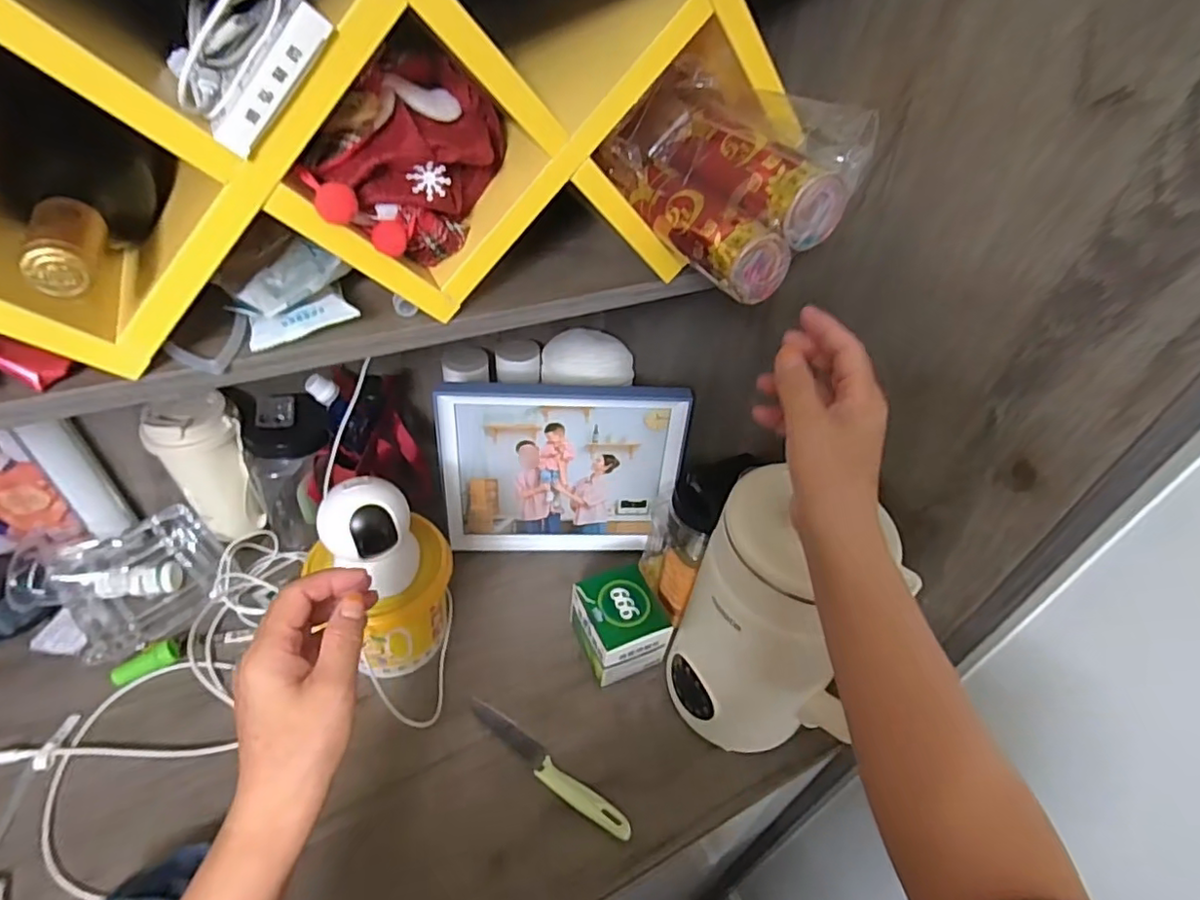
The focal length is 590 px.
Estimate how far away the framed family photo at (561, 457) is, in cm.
69.8
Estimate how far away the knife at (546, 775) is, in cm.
56.1
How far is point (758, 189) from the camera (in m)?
0.38
